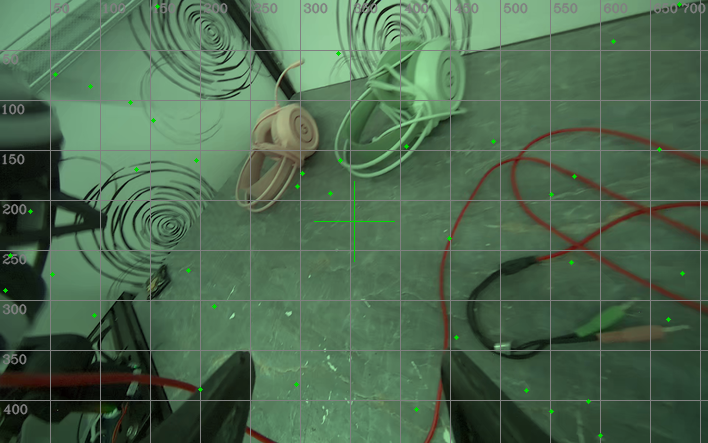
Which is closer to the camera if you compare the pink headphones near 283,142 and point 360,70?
The pink headphones near 283,142.

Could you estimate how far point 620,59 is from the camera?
11.7 inches.

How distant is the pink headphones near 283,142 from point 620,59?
19.2 inches.

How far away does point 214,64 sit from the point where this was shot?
27.4 inches.

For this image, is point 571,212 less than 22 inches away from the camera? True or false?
True.

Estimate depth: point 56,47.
18.3 inches.

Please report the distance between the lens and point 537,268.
8.9 inches.

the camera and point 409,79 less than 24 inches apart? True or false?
True.

